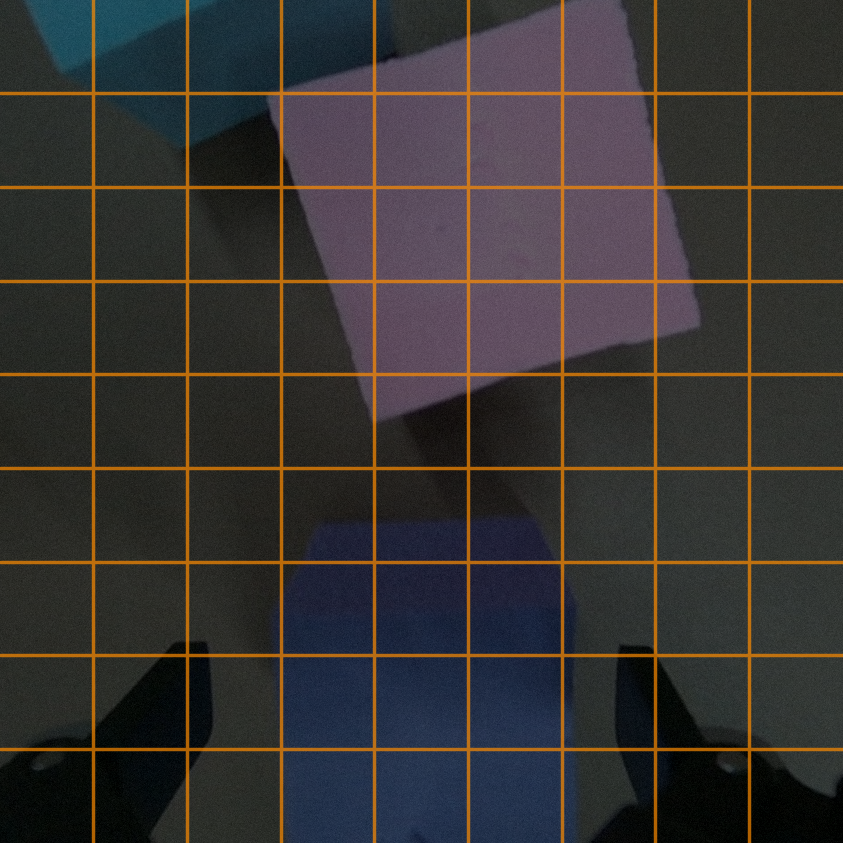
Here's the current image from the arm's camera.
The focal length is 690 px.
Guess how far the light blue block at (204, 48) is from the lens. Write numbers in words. thirteen centimetres
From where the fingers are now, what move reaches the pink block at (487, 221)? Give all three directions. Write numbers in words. right: two centimetres / up: ten centimetres / back: three centimetres
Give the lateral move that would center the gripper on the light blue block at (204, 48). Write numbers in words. left: four centimetres
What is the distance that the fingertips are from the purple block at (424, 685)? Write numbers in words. three centimetres
